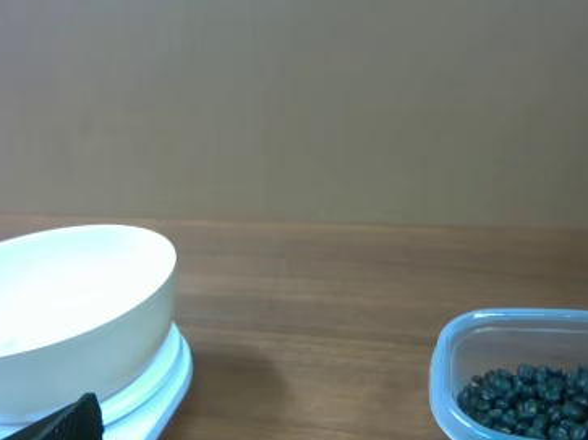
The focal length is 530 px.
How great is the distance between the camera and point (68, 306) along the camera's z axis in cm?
42.5

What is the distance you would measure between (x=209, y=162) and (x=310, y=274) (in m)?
0.215

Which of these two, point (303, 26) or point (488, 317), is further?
point (303, 26)

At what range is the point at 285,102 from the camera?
0.607 metres

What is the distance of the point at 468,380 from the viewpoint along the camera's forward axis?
1.030ft

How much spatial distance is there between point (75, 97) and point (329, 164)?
321 mm

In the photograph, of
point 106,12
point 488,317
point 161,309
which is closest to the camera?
point 488,317

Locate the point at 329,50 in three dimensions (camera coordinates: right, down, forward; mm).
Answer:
(40, -182, 570)

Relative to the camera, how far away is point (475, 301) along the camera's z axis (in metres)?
0.461

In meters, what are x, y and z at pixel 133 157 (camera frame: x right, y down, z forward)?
(-0.198, -0.078, 0.690)

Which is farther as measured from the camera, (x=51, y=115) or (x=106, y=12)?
(x=51, y=115)

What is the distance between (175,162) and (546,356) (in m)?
0.501

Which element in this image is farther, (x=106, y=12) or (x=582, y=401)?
(x=106, y=12)

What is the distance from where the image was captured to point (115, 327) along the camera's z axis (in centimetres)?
30.3

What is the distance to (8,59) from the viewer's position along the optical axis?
67.9cm

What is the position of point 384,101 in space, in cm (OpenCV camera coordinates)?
(10.1, -13.1, 57.5)

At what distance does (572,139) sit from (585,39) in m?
0.103

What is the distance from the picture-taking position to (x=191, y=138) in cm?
65.7

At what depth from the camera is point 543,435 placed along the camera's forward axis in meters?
0.248

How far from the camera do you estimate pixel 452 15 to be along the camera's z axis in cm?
52.1

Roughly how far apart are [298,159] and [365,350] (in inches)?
11.16

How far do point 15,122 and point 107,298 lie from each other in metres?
0.402

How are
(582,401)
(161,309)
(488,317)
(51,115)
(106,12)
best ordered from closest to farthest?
(582,401) → (488,317) → (161,309) → (106,12) → (51,115)
